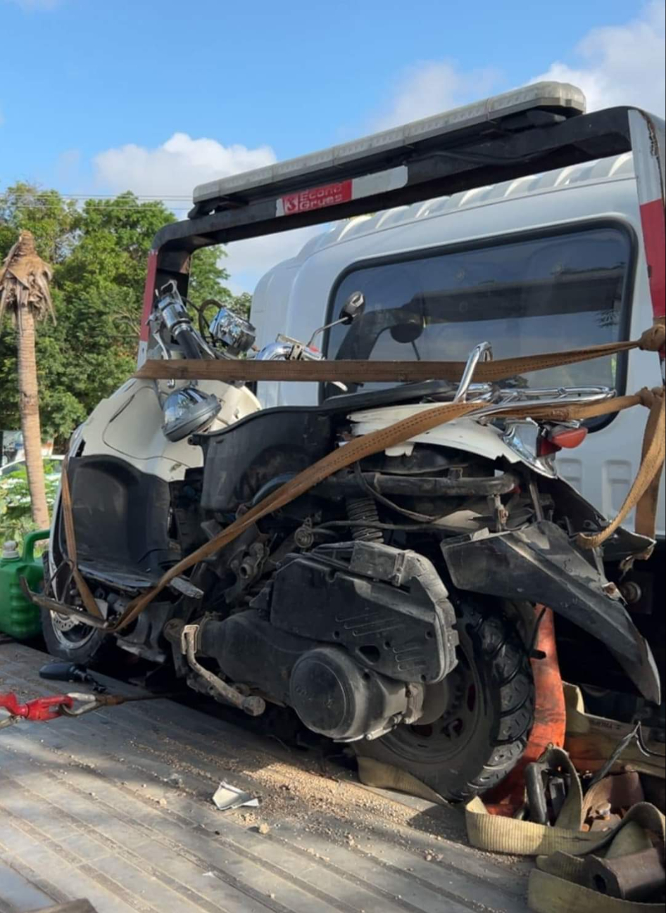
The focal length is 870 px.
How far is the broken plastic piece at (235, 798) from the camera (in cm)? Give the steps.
Endpoints: (216, 788), (258, 807)
Physical size ~ 15.3 cm
Size in pixels = sqrt((258 - 216)**2 + (807 - 788)**2) = 46 px
Distance from the camera = focal length * physical size / size in pixels = 870 * 15.3 / 46 = 289.4 cm
